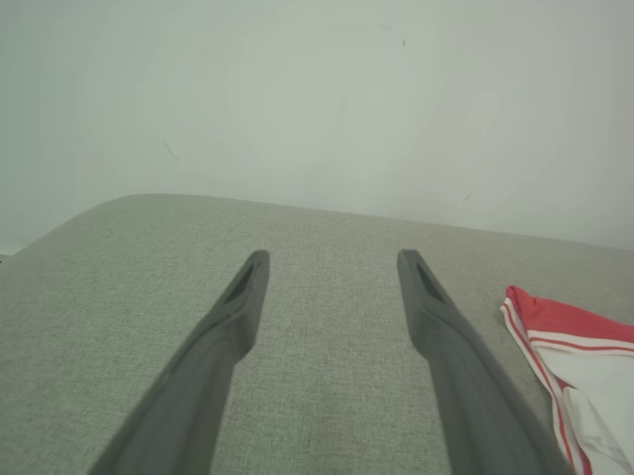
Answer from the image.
Prompt: Who's farther from the camera here, the point at (187, 278) or the point at (169, 348)?
Response: The point at (187, 278) is more distant.

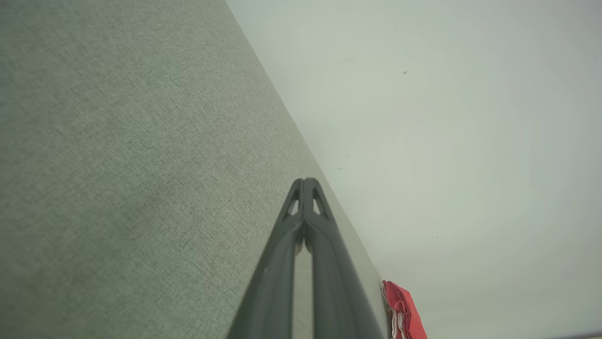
Prompt: Who's farther from the camera here, the point at (340, 125) or the point at (374, 195)?
Response: The point at (374, 195) is more distant.

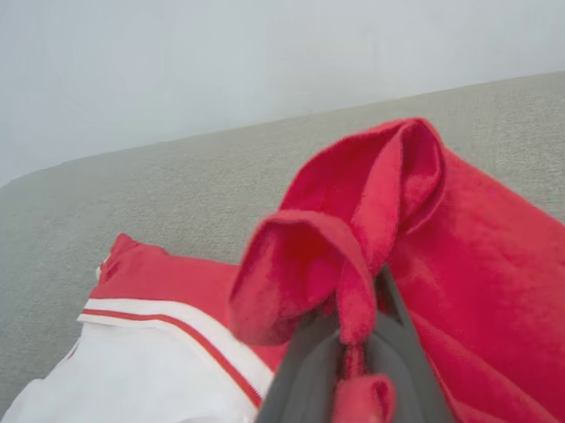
Prompt: Who's farther from the camera here, the point at (543, 81) or the point at (1, 270)?
Response: The point at (1, 270) is more distant.

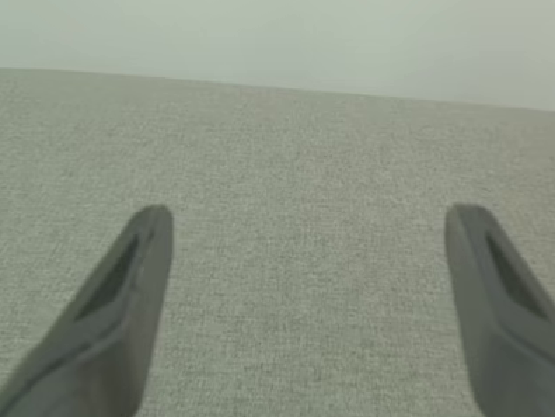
Prompt: Who's farther from the camera here, the point at (223, 98) or the point at (346, 197)?
Response: The point at (223, 98) is more distant.

